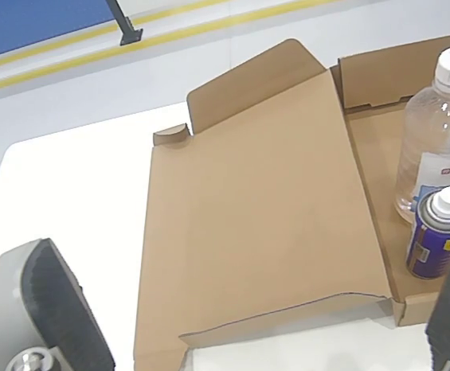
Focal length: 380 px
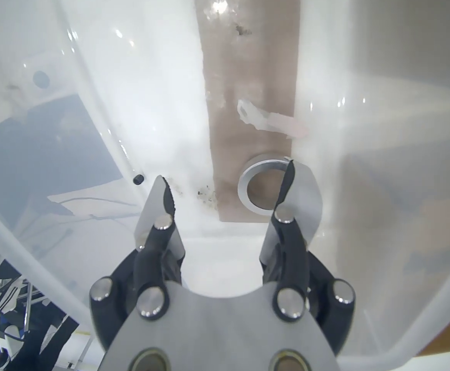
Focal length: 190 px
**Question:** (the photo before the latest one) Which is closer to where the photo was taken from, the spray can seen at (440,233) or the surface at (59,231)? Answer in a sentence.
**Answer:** Looking at the spray can seen at (440,233) and the surface at (59,231), the camera sits closer to the spray can seen at (440,233).

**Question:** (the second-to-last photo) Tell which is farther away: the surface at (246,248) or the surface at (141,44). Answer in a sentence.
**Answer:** For the surface at (246,248) versus the surface at (141,44), the deeper object is the surface at (141,44).

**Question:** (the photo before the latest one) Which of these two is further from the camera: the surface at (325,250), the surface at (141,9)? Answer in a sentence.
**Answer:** Between the surface at (141,9) and the surface at (325,250), the one that lies farther from the camera is the surface at (141,9).

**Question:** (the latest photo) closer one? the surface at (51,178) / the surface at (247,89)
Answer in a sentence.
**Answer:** Between the surface at (51,178) and the surface at (247,89), the one more in the foreground is the surface at (247,89).

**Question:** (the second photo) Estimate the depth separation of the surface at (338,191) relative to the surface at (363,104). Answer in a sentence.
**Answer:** The offset in depth of the surface at (338,191) relative to the surface at (363,104) is 0.04 metres.

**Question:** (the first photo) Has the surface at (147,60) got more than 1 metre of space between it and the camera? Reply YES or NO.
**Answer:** YES

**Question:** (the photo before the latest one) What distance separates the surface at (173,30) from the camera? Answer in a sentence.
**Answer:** Relative to the camera, the surface at (173,30) sits at a depth of 2.44 metres.

